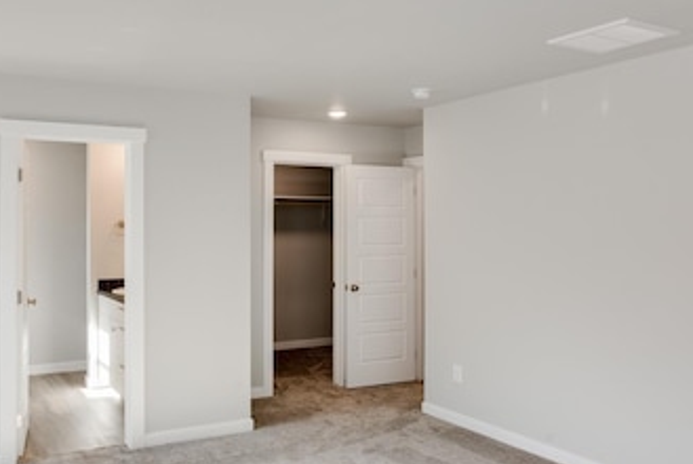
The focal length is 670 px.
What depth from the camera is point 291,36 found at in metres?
3.34

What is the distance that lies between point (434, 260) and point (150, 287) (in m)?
2.27

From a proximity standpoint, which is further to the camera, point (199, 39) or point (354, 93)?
point (354, 93)

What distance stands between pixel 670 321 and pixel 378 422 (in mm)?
2161

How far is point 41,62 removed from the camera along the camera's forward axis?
365 cm

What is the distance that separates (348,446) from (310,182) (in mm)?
4130

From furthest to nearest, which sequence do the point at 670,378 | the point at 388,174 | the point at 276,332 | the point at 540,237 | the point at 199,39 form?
the point at 276,332, the point at 388,174, the point at 540,237, the point at 670,378, the point at 199,39

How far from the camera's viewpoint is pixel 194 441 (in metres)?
4.55

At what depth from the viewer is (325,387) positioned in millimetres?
6153

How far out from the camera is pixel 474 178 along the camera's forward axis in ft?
16.8

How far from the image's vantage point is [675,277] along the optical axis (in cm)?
391

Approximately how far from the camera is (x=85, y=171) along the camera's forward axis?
643 centimetres

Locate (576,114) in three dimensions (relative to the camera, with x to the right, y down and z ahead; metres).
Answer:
(1.40, -0.73, 4.40)

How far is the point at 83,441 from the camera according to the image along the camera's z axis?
4427mm

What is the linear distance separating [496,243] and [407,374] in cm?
206

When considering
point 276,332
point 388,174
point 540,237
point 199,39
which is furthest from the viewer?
point 276,332

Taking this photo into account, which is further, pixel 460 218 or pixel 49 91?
pixel 460 218

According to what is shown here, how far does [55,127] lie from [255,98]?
1.50 meters

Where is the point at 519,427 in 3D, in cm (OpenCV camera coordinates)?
(114, 132, 477)

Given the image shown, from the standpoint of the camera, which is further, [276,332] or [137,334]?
[276,332]

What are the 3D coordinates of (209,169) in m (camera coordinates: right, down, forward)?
(-0.99, -0.45, 4.68)

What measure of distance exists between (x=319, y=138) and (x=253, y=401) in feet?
7.90

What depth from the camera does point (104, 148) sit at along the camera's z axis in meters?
6.15
